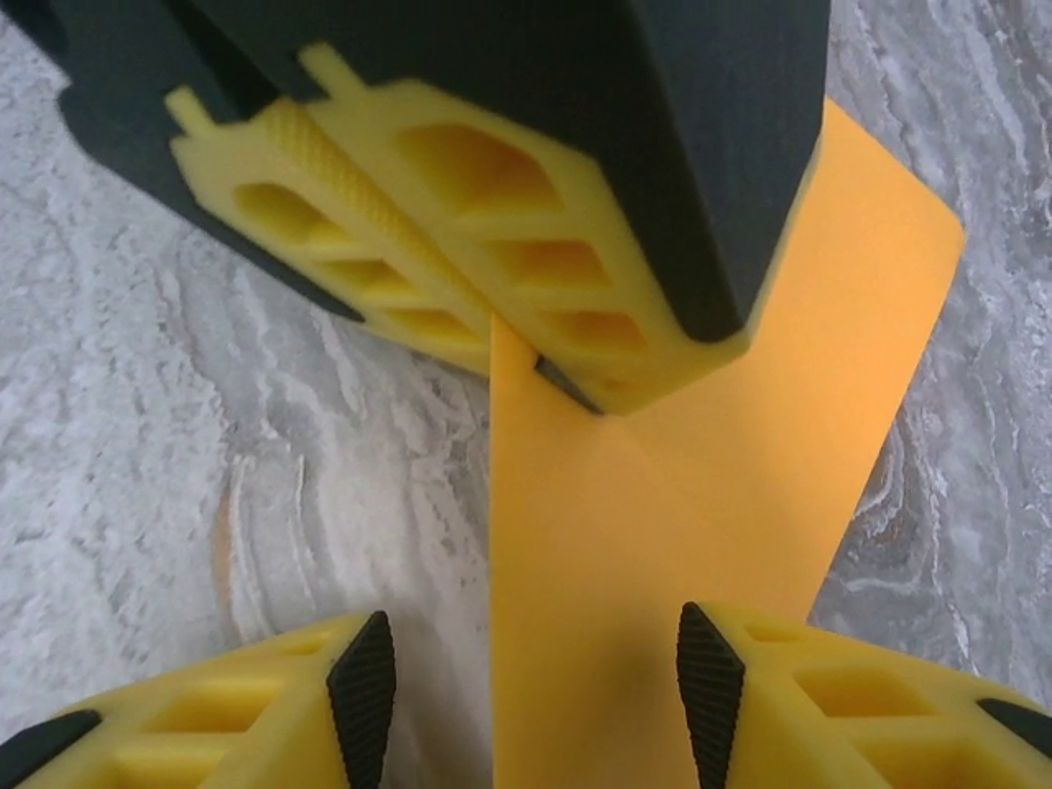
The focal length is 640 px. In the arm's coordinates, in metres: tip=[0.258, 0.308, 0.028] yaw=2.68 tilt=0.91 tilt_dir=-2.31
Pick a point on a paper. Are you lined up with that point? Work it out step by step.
Paper: at (656, 525)
Where the gripper would land, going straight down: (535, 638)
Error right in the image ≈ 0.021 m
Error up in the image ≈ 0.018 m
Image right, in the arm's axes = (cos(yaw), sin(yaw)) = (cos(2.68), sin(2.68)) = (-0.895, 0.445)
Image up, in the arm's axes = (-sin(yaw), cos(yaw)) = (-0.445, -0.895)
Move = error right · image right + error up · image up = 0.021 · (-0.895, 0.445) + 0.018 · (-0.445, -0.895) = (-0.027, -0.007) m
Target = tip + move = (0.258, 0.308) + (-0.027, -0.007) = (0.231, 0.301) m
Length of the move = √((-0.027)² + (-0.007)²) = 0.028 m
Lined up (within 0.02 m)? 0.028 ≥ 0.02, so no
